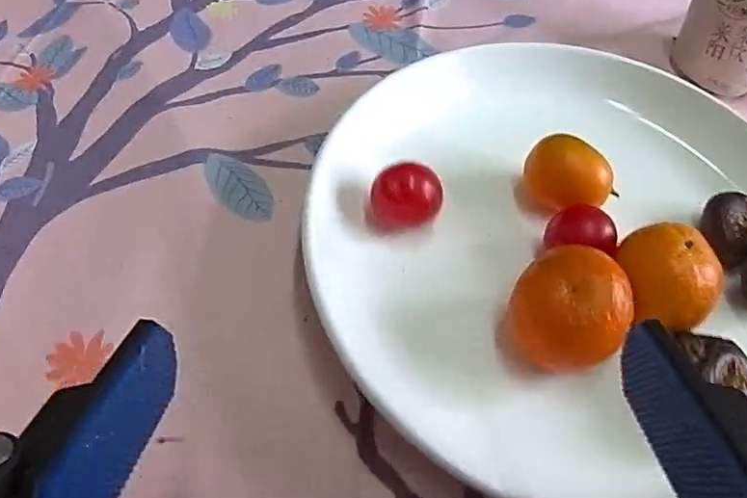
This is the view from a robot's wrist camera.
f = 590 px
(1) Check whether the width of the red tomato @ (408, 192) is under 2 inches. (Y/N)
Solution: Y
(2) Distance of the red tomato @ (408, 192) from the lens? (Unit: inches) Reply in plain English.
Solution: The camera is 9.3 inches from the red tomato @ (408, 192).
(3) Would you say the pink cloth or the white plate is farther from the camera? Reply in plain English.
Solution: The pink cloth lies farther out.
